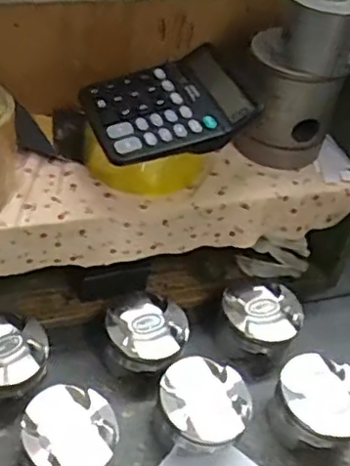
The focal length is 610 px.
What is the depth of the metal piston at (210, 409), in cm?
55.2
